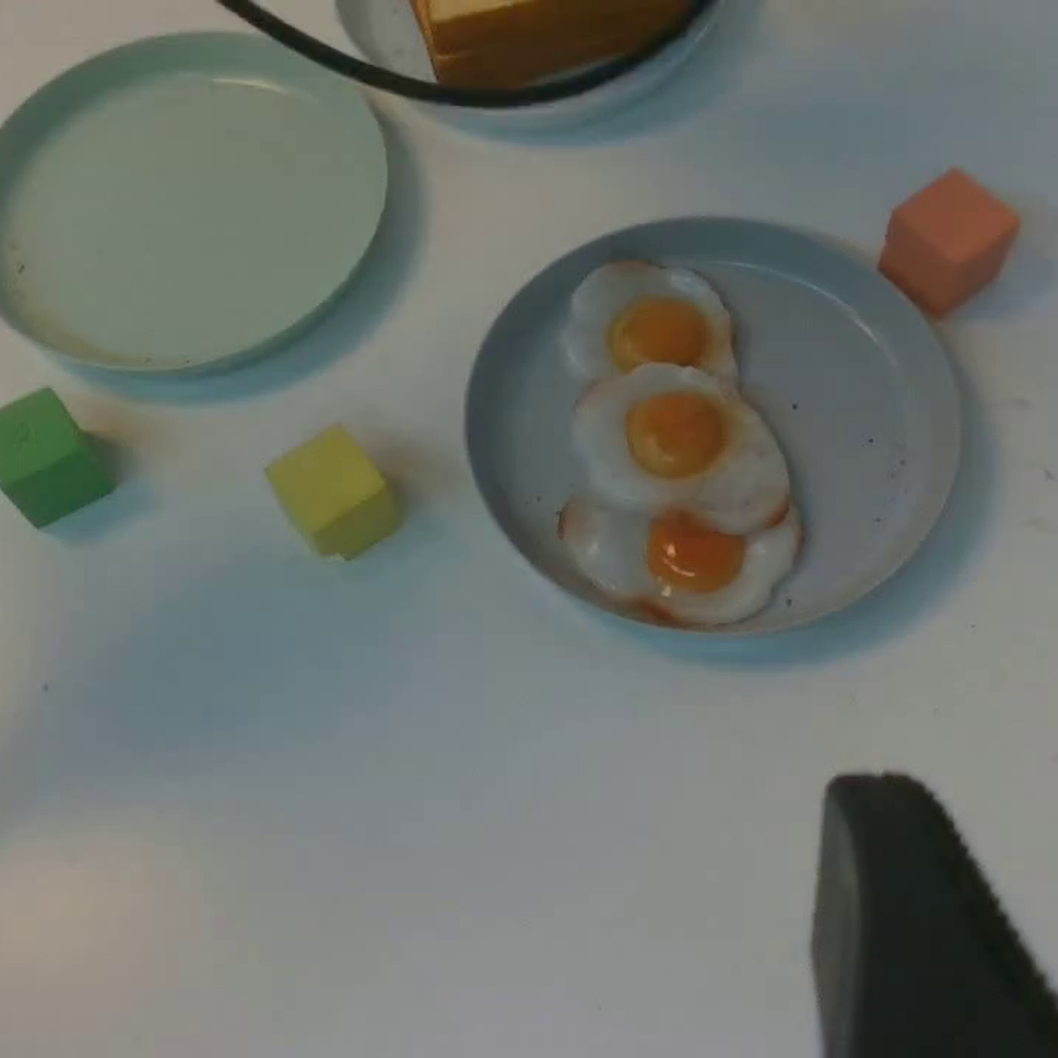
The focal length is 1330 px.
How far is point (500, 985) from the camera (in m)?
0.44
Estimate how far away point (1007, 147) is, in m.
0.58
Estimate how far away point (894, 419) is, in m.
0.52
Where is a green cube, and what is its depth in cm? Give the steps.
Position in the image: (44, 460)
Edges: (15, 402), (70, 512)
Size in pixels = sqrt((70 - 15)**2 + (512 - 402)**2) = 123 px
True size ~ 4.8 cm
Depth = focal length * true size / size in pixels = 1330 * 4.8 / 123 = 51.9 cm
